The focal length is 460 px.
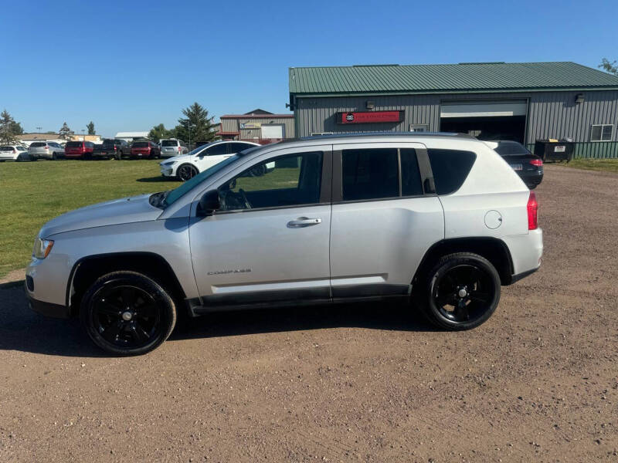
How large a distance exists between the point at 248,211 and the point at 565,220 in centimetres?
784

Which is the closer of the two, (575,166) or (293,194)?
(293,194)

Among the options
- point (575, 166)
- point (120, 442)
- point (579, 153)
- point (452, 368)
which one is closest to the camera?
point (120, 442)

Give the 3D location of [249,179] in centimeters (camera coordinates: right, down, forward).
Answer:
(-53, -47, 409)

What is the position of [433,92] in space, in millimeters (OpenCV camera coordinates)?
(7391, -8260, 27125)

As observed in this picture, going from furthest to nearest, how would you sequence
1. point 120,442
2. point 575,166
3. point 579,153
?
point 579,153
point 575,166
point 120,442

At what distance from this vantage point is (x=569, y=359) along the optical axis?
3723mm

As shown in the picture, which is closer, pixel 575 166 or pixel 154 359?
pixel 154 359

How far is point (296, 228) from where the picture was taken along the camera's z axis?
12.9 feet

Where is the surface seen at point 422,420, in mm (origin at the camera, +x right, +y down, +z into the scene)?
(739, 1233, 2990)

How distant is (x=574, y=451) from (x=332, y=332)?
2.16m

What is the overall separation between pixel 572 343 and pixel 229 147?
15.4 metres

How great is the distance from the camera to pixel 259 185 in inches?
165

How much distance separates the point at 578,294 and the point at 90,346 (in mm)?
5128

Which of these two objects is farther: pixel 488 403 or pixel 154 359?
pixel 154 359

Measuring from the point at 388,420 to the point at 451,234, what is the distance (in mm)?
1803

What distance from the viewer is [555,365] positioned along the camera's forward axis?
3.63 m

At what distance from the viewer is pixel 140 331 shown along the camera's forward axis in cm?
396

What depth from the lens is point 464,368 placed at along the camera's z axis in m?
3.63

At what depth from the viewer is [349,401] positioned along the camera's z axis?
3207mm

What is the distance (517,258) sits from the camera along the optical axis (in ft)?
13.9

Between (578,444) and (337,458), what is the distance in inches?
56.6

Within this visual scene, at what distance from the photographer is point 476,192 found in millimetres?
4195
